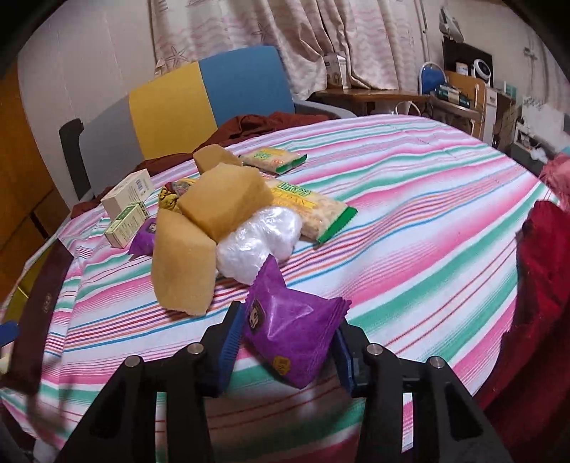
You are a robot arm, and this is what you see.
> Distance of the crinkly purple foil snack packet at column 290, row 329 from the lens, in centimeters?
Around 9.5 cm.
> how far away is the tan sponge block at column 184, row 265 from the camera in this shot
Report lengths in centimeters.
Around 12.9 cm.
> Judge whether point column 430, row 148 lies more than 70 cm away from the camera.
No.
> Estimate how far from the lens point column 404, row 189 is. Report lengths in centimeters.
Around 21.6 cm.
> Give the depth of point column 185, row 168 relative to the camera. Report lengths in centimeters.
Around 41.4 cm.
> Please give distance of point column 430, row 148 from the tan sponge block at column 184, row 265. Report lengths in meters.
Around 0.414 m.
